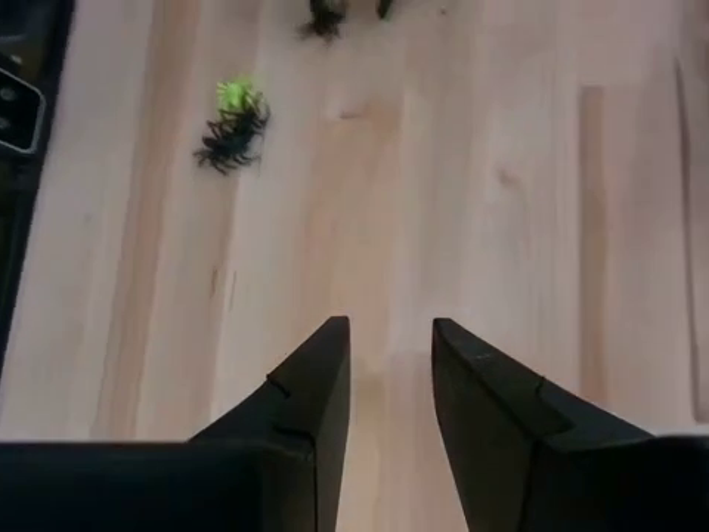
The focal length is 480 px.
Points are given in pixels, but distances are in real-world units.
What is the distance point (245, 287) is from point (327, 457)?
0.193 metres

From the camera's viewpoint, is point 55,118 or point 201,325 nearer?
point 201,325

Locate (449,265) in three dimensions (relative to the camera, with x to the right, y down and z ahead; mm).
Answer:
(46, 0, 233)

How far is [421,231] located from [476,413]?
0.167 meters

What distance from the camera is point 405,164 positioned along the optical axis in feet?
0.814

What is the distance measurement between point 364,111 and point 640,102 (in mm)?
135

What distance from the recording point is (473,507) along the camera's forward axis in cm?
8.2

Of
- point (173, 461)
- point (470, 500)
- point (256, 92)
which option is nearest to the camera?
point (173, 461)

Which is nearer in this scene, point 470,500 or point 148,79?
point 470,500

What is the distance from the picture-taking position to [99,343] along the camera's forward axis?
27.1 cm

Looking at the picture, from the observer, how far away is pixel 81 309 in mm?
278

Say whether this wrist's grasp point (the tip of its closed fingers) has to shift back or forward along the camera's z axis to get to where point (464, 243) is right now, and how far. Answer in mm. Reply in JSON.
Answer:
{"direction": "forward", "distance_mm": 124}

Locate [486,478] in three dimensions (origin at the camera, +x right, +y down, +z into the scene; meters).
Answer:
(0.021, 0.033, 0.076)

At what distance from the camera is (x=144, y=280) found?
27.2 cm

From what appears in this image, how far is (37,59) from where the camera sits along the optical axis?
31.3 cm

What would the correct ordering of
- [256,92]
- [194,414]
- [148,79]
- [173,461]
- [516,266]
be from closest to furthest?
[173,461]
[516,266]
[194,414]
[256,92]
[148,79]

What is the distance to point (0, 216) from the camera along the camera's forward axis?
30.6cm

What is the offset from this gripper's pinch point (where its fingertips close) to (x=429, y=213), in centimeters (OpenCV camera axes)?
(2.7, -4.5, 13.1)

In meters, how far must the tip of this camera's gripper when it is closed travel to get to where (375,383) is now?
0.127

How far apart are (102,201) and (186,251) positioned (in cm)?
6.9

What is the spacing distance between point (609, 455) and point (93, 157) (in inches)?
12.76

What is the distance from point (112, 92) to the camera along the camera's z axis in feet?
0.995

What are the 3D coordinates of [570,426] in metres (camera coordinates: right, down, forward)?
(0.028, 0.021, 0.061)

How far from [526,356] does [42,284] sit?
0.277m

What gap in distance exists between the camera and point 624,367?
0.678 feet

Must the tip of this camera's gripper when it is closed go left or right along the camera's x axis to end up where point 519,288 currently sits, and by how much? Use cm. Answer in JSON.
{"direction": "right", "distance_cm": 6.6}
